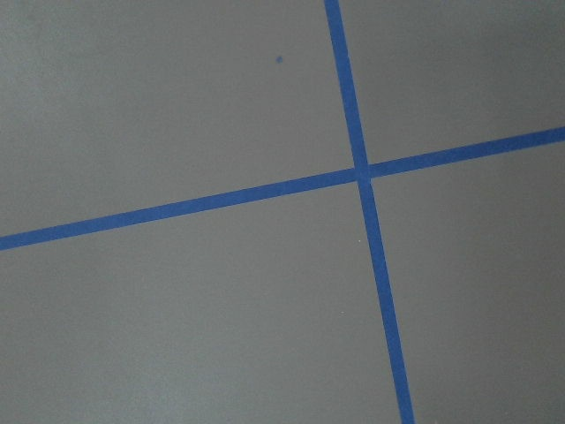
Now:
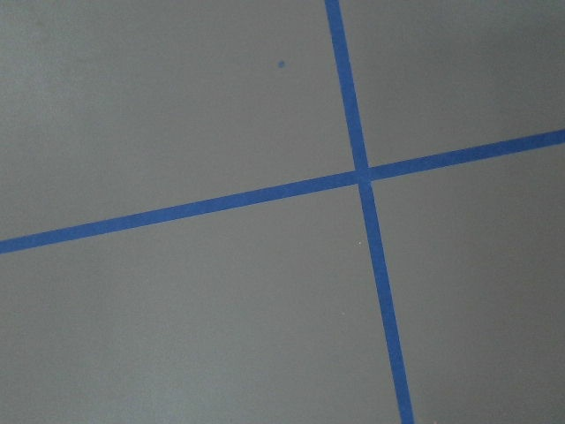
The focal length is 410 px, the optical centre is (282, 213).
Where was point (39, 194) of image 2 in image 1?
[31, 192]
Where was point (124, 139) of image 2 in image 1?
[119, 135]
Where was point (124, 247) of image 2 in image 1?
[119, 246]
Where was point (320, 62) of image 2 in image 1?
[318, 58]
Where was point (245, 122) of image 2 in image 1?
[242, 118]
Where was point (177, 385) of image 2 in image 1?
[174, 385]
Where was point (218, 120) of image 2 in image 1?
[214, 116]
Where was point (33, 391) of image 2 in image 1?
[26, 392]
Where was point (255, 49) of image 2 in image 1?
[252, 44]
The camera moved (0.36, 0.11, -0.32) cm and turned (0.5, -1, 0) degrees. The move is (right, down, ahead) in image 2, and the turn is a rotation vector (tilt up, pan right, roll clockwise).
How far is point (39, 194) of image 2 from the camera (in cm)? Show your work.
Match in image 1: (31, 192)
Lens distortion: small
With the camera's turn undone = (31, 192) rotated by (-0.5, 1, 0) degrees = (41, 196)
Shift in x = 41 - 39 = 2 px, too small to triangulate
Depth by eye ≈ 32.4 cm
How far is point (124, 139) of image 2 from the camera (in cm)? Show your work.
Match in image 1: (119, 135)
Lens distortion: small
With the camera's turn undone = (119, 135) rotated by (-0.5, 1, 0) degrees = (127, 139)
Shift in x = 127 - 124 = 3 px, too small to triangulate
Depth by eye ≈ 31.8 cm
